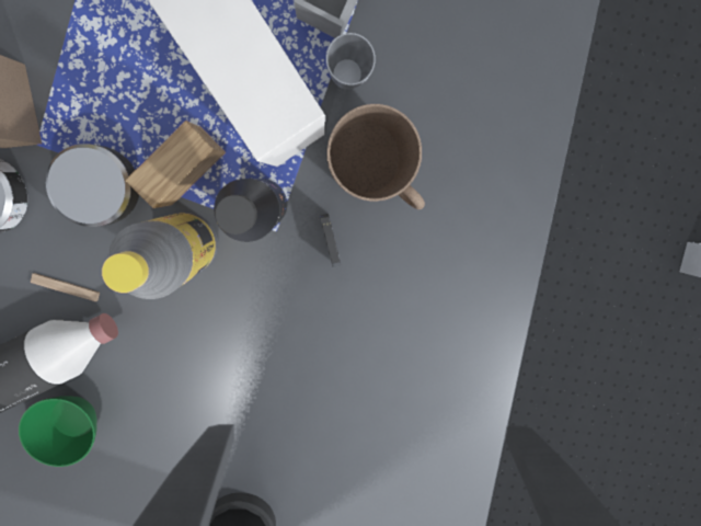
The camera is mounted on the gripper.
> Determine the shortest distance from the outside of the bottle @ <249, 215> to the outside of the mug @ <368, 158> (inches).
2.2
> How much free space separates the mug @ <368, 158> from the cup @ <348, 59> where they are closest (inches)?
1.0
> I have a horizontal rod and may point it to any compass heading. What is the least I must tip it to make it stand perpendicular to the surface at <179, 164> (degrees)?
90
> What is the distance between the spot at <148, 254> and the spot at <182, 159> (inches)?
4.8
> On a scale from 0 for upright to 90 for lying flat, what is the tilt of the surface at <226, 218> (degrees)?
90
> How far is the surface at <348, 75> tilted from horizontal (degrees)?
0
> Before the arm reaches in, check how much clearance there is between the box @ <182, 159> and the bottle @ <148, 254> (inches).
0.4
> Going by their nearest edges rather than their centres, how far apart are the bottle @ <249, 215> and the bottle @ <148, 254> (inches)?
1.3
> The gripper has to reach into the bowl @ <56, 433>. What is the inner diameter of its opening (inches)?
3.1
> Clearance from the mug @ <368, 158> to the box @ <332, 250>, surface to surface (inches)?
1.3
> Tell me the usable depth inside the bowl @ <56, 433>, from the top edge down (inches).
1.4
